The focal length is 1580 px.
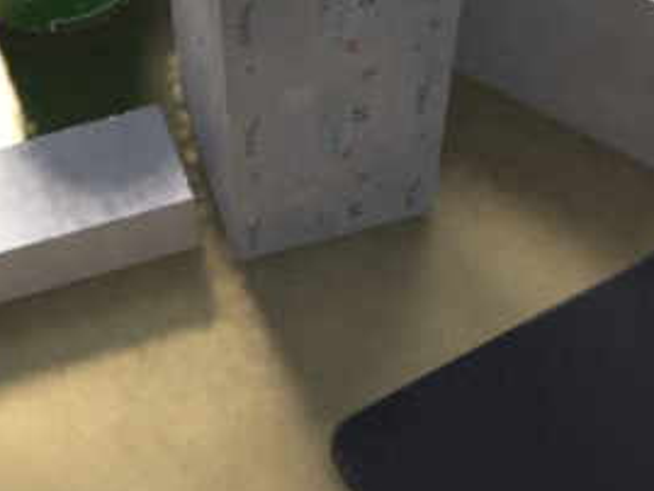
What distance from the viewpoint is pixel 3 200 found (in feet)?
1.600

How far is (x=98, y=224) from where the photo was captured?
48.4cm

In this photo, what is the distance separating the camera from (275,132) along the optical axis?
455mm

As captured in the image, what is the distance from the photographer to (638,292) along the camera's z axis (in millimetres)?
498

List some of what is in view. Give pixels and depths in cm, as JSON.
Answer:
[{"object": "phone", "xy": [596, 424], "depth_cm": 47.4}]

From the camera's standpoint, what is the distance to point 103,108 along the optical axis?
21.33 inches

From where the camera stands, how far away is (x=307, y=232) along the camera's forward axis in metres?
0.508
